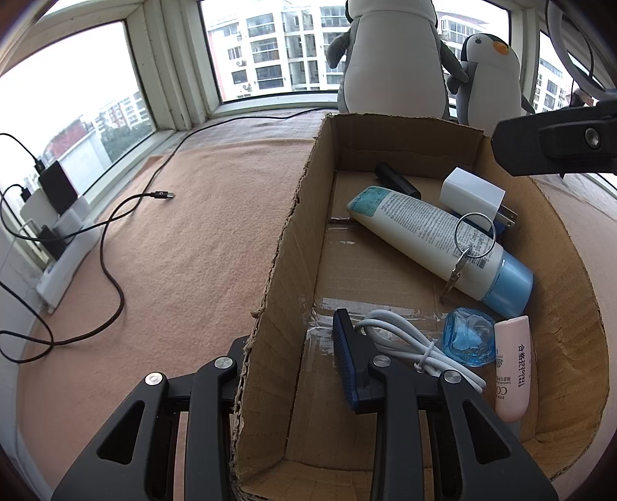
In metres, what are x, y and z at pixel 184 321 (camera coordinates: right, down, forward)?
(-0.082, 0.045, 0.144)

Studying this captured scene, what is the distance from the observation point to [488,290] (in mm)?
108

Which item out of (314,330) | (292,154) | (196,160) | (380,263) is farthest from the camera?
(196,160)

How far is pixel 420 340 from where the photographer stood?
0.099 metres

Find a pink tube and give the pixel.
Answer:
(511, 370)

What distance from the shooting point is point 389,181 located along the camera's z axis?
191mm

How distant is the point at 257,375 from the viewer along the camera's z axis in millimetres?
67

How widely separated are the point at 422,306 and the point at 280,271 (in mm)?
94

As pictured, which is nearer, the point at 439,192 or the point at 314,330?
the point at 314,330

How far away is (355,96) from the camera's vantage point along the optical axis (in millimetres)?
281

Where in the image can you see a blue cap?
(509, 285)

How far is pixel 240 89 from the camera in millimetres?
423

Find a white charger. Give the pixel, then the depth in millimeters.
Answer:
[471, 193], 132 millimeters

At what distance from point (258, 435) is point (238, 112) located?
534 mm

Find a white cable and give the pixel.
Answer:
(409, 343)

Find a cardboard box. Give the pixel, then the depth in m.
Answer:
[293,216], 0.106 m

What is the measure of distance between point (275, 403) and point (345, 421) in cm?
4.2

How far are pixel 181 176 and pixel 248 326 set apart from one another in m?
0.242

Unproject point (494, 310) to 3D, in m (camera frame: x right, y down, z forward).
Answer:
(0.119, 0.034, 0.110)

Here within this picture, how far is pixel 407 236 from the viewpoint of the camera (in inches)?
5.49

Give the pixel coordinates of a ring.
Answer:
(472, 235)

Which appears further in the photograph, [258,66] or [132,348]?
[258,66]

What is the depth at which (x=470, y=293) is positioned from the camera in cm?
11.8
